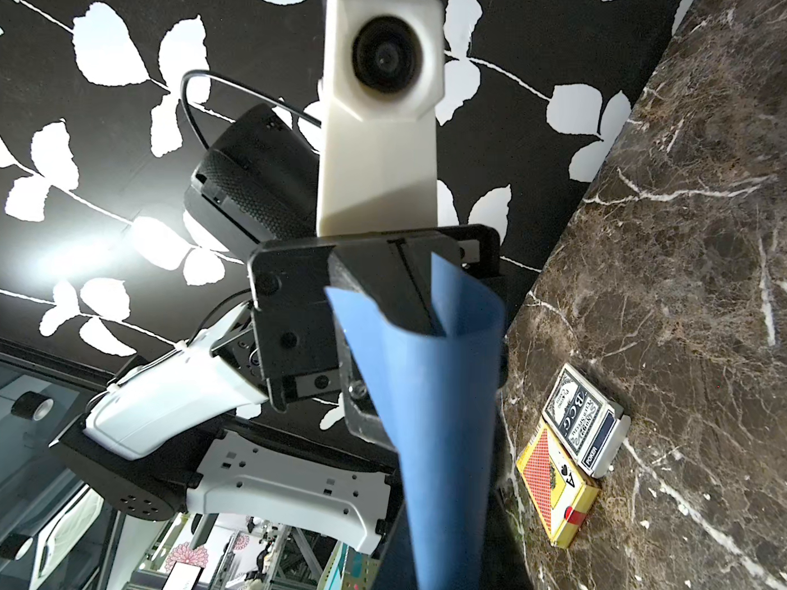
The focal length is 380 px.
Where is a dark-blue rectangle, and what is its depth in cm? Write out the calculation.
Position in the image: (610, 419)
Opposite edges: (586, 467), (613, 414)
Size in the image = sqrt((613 - 586)^2 + (467 - 414)^2) = 59 px
True size ≈ 5.3 cm
Depth = focal length * true size / size in the image = 380 * 5.3 / 59 = 34.1 cm
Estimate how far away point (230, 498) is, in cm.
37.0
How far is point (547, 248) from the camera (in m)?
0.68
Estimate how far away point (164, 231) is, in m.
0.62
